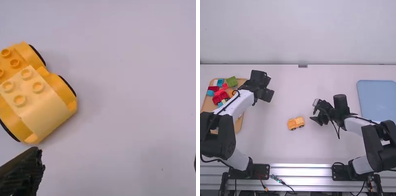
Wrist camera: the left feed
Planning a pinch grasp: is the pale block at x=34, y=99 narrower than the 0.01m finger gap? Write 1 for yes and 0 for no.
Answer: 0
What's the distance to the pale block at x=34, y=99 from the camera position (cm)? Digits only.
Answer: 14.9
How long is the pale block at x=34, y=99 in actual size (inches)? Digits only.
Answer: 2.1
